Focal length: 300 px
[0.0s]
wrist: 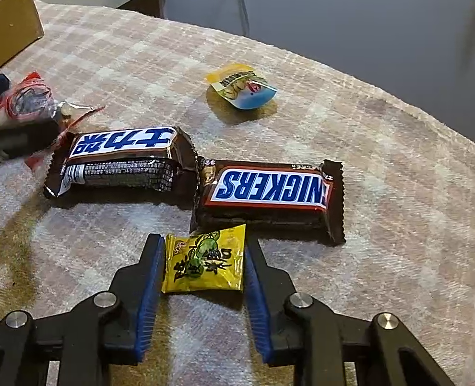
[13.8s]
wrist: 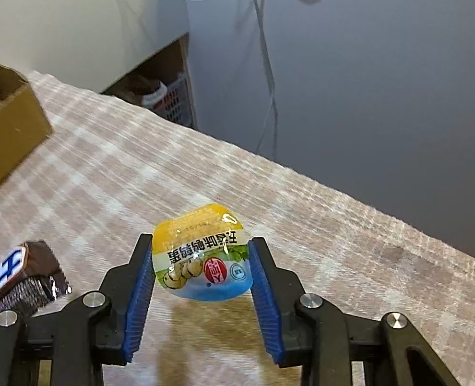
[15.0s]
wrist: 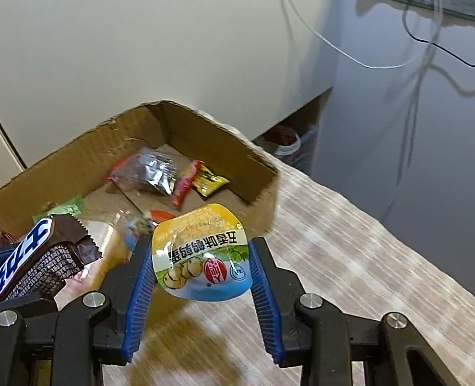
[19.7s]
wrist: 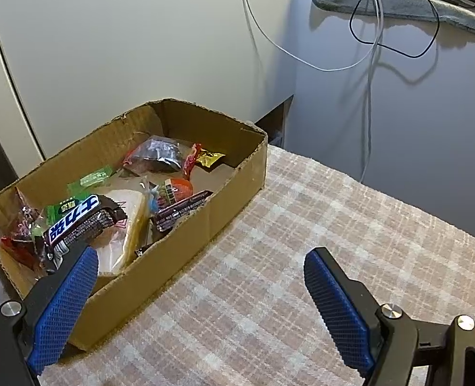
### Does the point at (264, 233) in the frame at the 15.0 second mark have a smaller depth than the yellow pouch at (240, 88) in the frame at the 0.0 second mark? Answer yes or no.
no

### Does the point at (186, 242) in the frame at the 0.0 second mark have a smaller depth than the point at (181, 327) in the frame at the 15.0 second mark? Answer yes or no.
yes

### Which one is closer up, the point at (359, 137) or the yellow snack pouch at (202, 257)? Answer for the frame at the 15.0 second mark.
the yellow snack pouch at (202, 257)

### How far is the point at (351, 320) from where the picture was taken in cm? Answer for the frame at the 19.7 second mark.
7.6 cm

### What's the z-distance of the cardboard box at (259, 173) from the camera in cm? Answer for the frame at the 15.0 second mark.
23.3 cm

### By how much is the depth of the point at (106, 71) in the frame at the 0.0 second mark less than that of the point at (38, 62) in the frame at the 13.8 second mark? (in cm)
17.1 cm

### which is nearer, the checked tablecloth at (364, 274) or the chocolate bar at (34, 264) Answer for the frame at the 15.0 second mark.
the chocolate bar

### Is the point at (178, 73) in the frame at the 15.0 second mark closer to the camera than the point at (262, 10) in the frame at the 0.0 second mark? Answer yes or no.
yes

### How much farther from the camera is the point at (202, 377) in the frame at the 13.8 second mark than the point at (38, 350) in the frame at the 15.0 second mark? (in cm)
7.9 cm

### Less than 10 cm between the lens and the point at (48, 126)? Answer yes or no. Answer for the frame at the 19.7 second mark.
no

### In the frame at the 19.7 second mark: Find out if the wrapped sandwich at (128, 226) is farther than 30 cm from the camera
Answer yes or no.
no

